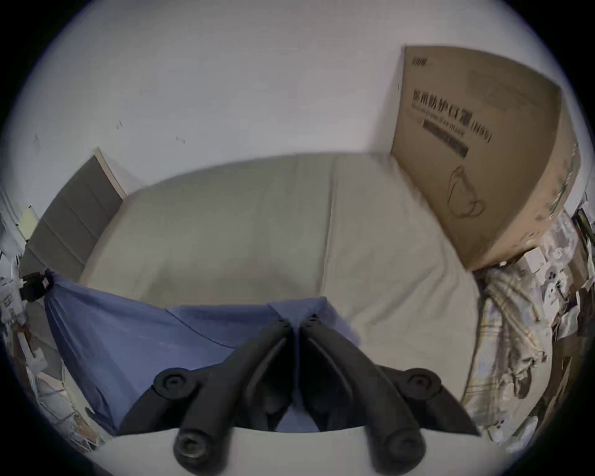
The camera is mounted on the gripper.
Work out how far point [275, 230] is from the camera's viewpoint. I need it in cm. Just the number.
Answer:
42.4
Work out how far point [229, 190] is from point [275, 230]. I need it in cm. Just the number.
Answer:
26.6
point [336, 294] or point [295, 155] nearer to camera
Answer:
point [336, 294]
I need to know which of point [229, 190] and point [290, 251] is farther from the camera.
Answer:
point [229, 190]
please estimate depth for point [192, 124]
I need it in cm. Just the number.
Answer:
54.2
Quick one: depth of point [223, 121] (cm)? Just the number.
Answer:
55.7
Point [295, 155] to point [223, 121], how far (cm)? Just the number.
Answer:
32.8
